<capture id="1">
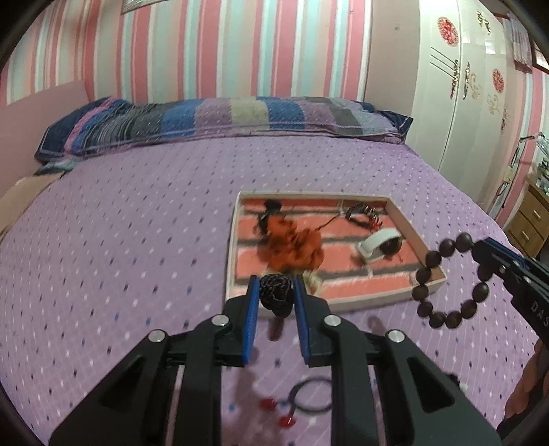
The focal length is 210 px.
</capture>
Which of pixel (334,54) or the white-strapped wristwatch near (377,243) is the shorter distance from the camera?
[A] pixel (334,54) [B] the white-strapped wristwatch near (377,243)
B
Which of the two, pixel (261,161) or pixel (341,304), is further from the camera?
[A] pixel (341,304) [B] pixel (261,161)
B
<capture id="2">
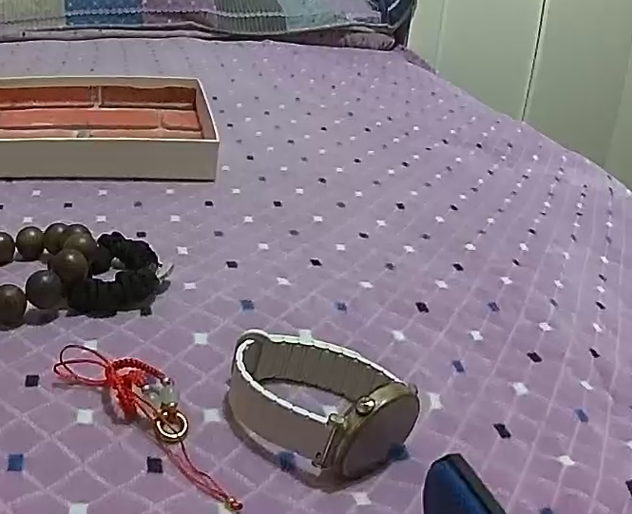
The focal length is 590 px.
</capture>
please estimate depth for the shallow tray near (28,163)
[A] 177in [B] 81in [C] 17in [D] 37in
C
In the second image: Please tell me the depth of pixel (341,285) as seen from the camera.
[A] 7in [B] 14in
B
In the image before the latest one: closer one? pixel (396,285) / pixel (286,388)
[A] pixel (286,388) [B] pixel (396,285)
A
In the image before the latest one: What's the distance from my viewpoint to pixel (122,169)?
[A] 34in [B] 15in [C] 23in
C
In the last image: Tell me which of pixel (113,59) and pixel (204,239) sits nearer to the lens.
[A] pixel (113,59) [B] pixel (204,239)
B
